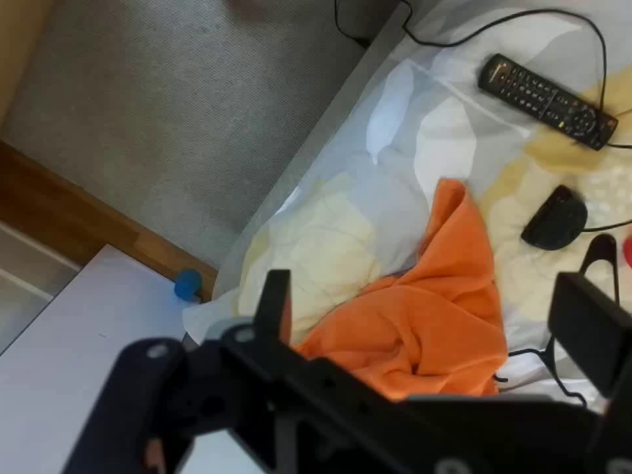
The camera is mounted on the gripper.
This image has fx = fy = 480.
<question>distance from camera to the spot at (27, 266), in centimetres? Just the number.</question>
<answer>136.2</answer>
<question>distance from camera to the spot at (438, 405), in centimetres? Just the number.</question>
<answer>9.4</answer>
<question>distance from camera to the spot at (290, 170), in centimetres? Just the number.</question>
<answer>110.6</answer>
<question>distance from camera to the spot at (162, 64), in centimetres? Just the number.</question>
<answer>130.8</answer>
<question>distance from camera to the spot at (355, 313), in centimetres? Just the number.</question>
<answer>76.8</answer>
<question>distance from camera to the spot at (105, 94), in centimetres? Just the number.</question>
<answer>134.6</answer>
